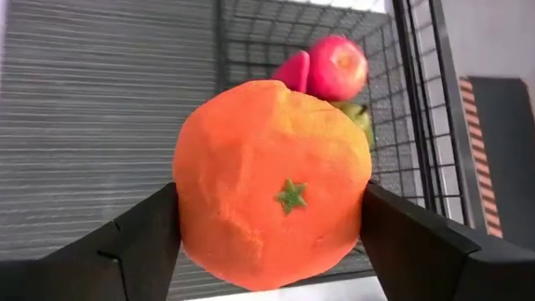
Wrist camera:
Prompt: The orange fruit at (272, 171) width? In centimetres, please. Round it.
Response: 6 centimetres

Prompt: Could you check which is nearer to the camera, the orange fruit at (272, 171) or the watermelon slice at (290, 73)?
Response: The orange fruit

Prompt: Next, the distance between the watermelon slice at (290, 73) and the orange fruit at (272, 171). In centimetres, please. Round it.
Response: 25 centimetres

